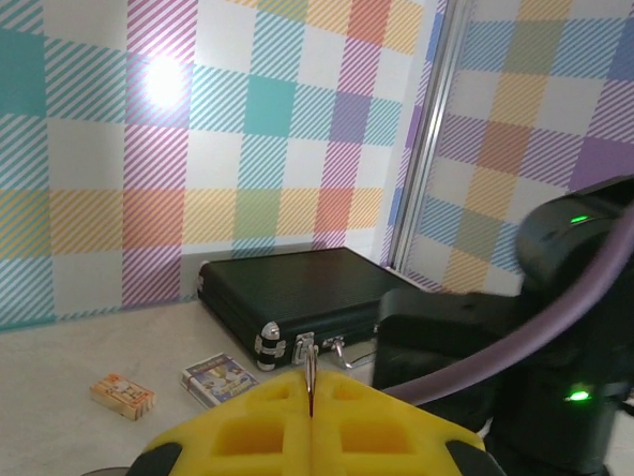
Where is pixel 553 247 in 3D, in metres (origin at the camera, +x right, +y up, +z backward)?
(0.110, -0.004, -0.198)

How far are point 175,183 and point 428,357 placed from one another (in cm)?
49.2

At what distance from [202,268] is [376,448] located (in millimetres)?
568

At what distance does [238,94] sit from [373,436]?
2.013 ft

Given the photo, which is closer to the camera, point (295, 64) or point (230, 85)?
point (230, 85)

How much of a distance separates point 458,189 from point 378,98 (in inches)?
9.88

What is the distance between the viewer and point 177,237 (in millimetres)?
636

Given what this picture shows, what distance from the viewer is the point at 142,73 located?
1.740ft

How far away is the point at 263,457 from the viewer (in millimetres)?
61

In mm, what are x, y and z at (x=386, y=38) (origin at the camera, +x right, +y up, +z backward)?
(125, 363, -762)

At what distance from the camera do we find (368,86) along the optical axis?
0.78 meters

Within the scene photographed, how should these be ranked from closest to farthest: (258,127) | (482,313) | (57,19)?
(482,313) → (57,19) → (258,127)

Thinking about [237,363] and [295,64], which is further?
[295,64]

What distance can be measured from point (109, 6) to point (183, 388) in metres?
0.45

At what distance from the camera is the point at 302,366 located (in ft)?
1.75

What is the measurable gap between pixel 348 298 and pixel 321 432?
527 millimetres

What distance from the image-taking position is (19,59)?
44.9 centimetres

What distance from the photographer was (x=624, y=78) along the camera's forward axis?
644mm

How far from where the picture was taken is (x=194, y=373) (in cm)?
45.6

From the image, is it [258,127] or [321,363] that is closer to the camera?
[321,363]

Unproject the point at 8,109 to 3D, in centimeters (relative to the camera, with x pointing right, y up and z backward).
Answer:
(-34.4, 14.3, -45.7)

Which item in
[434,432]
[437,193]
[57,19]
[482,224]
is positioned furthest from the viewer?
[437,193]

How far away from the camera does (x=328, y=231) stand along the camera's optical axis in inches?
32.94
